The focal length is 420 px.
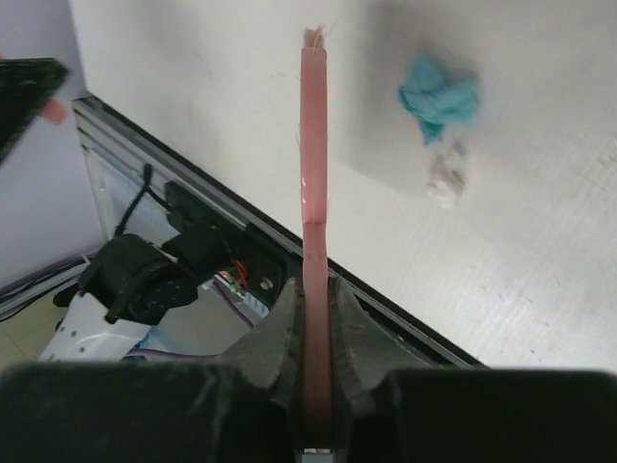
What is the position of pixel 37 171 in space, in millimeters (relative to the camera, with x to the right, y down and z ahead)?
(-397, -88, 612)

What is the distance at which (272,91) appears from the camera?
0.34 metres

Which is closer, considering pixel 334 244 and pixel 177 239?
pixel 334 244

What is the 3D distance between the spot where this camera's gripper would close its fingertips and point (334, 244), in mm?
234

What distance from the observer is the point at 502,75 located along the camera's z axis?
230 mm

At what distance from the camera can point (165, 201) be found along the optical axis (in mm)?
541

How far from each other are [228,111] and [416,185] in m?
0.20

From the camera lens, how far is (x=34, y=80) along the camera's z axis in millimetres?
258

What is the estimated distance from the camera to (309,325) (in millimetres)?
103

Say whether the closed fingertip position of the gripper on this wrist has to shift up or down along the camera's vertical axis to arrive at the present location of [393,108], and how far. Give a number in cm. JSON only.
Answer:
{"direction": "up", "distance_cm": 10.2}

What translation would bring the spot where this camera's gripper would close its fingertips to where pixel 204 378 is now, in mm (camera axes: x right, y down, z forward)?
(-11, -6, -116)

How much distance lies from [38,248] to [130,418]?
2.563ft

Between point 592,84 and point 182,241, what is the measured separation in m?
0.40

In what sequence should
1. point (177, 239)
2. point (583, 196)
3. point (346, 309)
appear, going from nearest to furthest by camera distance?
point (346, 309)
point (583, 196)
point (177, 239)

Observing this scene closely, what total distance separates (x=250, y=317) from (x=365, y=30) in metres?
0.39

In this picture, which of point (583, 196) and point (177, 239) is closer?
point (583, 196)

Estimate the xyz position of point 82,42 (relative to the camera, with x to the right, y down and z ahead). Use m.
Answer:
(-0.270, -0.225, 0.500)

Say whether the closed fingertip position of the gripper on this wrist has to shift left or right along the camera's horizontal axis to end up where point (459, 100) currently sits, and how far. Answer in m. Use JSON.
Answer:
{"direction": "right", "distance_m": 0.089}

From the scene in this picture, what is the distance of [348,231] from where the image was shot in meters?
0.36

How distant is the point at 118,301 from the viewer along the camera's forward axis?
1.302ft

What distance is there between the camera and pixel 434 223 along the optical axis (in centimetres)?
30.3

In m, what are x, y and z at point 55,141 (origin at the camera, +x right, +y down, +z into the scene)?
(-0.368, -0.131, 0.609)

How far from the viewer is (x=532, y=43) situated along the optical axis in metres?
0.21

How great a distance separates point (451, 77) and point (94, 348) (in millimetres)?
387

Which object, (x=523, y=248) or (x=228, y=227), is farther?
(x=228, y=227)

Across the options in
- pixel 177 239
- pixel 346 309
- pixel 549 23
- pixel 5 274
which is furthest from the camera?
pixel 5 274

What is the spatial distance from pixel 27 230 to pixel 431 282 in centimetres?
62.7
